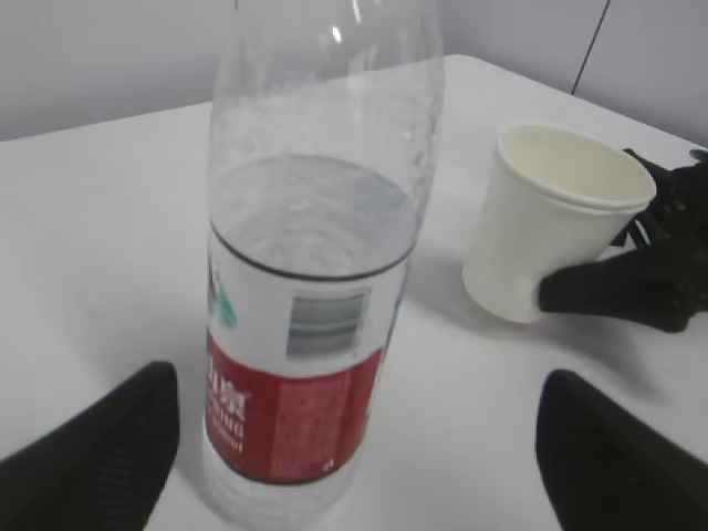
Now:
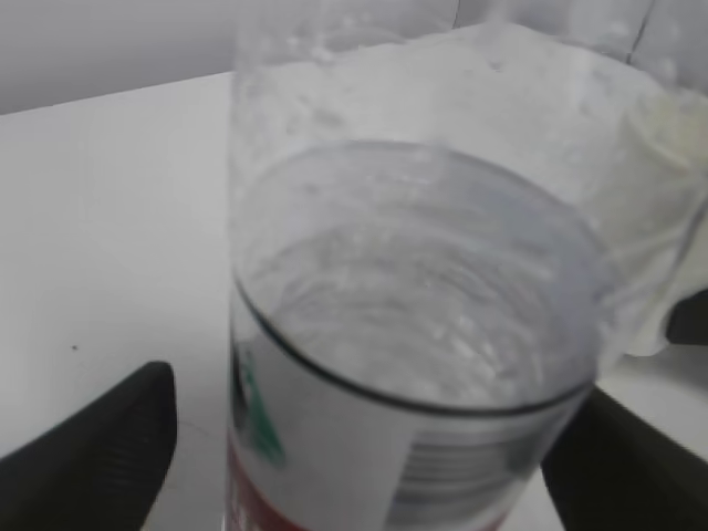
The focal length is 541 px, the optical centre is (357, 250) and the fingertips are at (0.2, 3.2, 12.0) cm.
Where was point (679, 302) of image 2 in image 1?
[543, 280]
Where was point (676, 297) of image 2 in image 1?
[540, 276]
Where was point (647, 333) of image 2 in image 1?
[522, 303]
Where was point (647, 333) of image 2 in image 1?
[522, 303]
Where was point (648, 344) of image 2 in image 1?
[525, 312]
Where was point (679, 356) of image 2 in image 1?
[555, 326]
